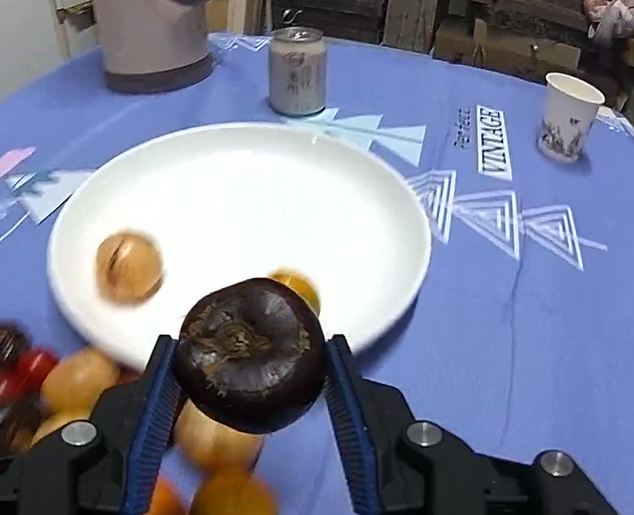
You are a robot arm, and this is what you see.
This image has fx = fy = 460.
Going by depth from the camera, is the tan round fruit at (129, 265) the nearer one relative to the dark purple mangosteen at (253, 356)? True or false?
false
Please report the distance between the lens and point (1, 97).
120.0 cm
Distance from camera: which is greater, point (514, 330) or point (513, 507)?
point (514, 330)
